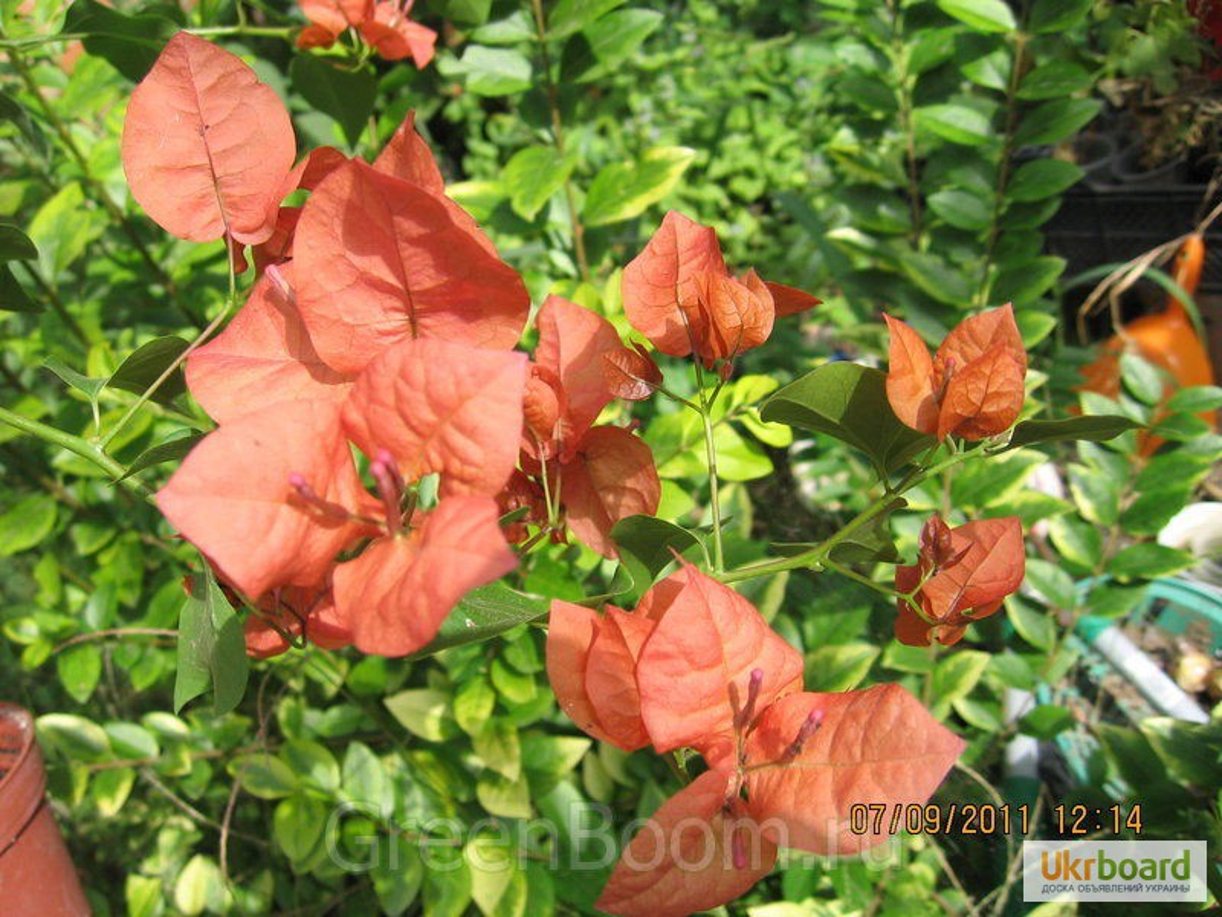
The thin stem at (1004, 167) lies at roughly 38.7cm from the camera.
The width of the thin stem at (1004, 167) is 0.3cm.
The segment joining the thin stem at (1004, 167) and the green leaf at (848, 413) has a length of 21.1cm.
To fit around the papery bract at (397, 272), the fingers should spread 3.1cm.
